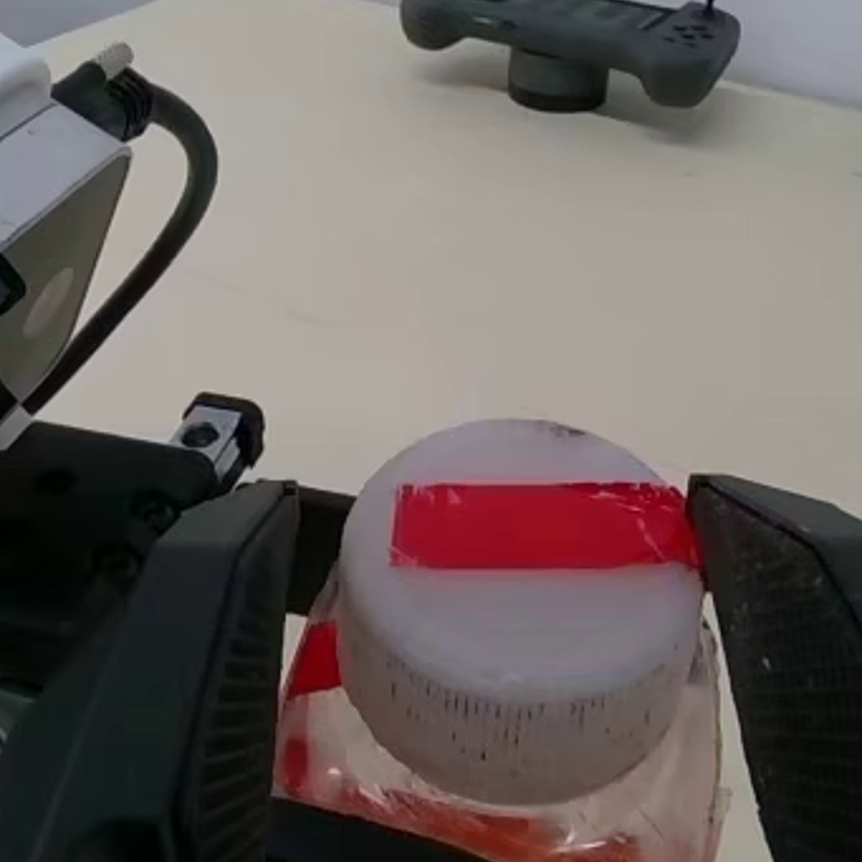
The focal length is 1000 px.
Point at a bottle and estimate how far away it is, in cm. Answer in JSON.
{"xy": [499, 691], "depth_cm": 8.9}
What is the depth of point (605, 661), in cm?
9.1
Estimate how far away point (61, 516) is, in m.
0.14
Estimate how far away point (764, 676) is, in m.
0.09
